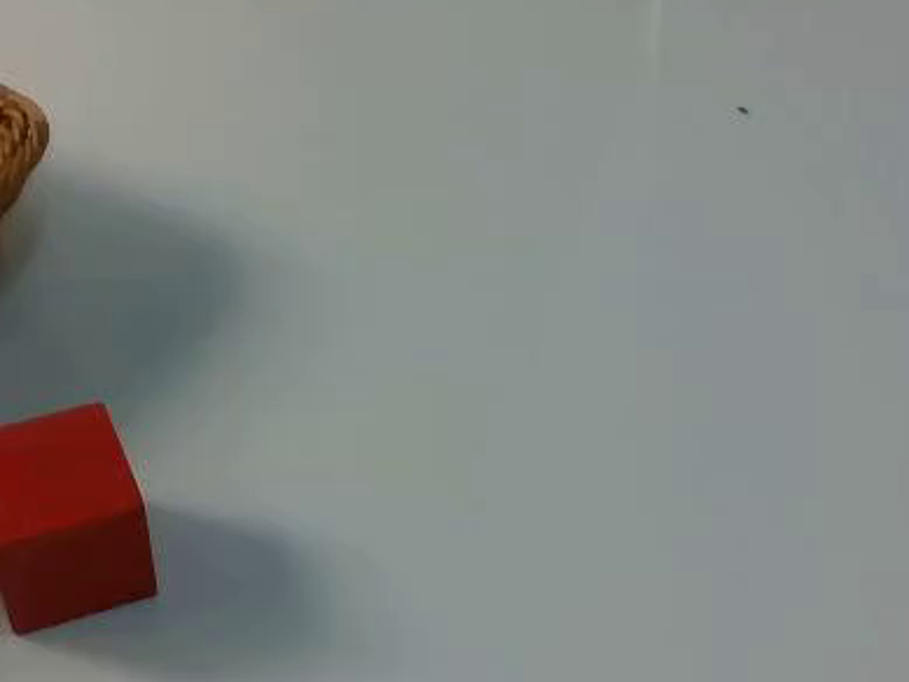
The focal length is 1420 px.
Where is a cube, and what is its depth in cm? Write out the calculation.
Pixel: (57, 496)
Endpoints: (33, 418), (91, 613)
Apparent span = √((91 - 33)² + (613 - 418)²) = 203 px
Physical span ≈ 6.5 cm
Depth = focal length × physical span / apparent span = 1420 × 6.5 / 203 = 45.5 cm
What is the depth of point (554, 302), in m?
0.567
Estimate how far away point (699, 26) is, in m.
0.696
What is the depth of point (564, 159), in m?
0.628
